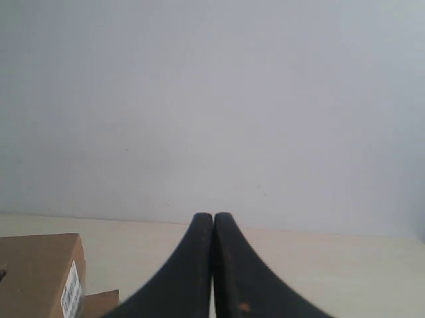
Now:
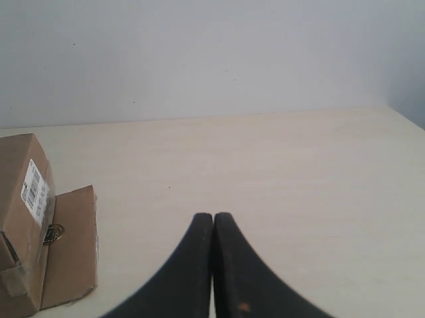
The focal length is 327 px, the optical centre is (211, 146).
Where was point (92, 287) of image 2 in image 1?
out of view
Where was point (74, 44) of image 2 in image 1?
[126, 150]
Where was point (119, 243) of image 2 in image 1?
out of view
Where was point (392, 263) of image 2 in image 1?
out of view
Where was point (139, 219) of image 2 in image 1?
out of view
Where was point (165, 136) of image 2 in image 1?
hidden
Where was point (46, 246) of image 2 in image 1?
out of view
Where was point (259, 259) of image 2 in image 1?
on the gripper
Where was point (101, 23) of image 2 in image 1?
[153, 135]
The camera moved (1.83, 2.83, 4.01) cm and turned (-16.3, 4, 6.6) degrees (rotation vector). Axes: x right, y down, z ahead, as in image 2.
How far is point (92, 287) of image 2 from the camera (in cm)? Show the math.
Match in image 1: out of view, so can't triangulate
Estimated depth ≈ 33.4 cm
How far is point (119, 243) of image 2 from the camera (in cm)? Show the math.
Match in image 1: out of view, so can't triangulate
Estimated depth ≈ 38.9 cm
